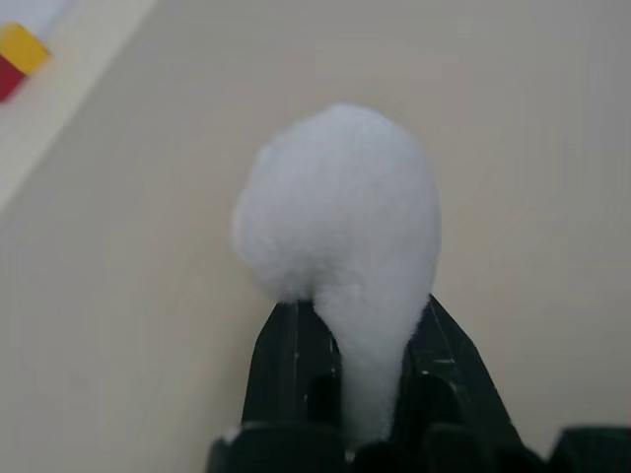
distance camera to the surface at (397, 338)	6cm
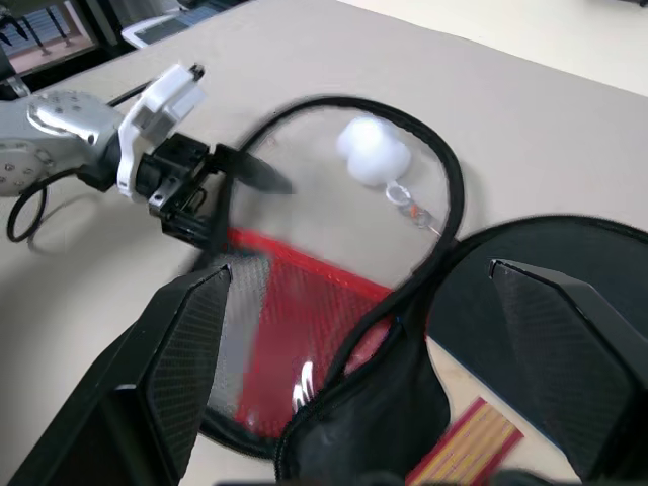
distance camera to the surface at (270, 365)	25cm
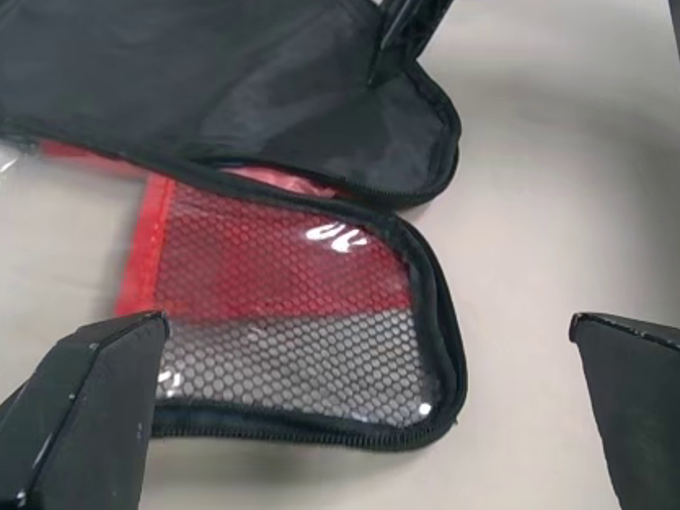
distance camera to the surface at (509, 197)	30cm
